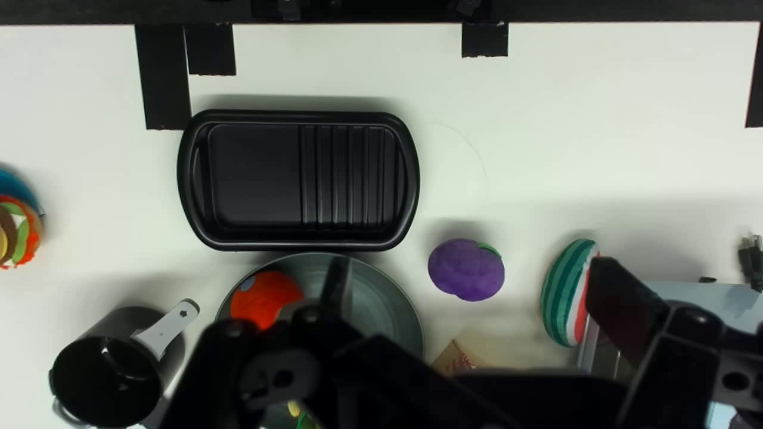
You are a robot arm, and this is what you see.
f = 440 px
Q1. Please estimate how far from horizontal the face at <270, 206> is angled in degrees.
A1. 2

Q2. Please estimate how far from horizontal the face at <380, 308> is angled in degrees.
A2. 7

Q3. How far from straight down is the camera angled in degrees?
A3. 15

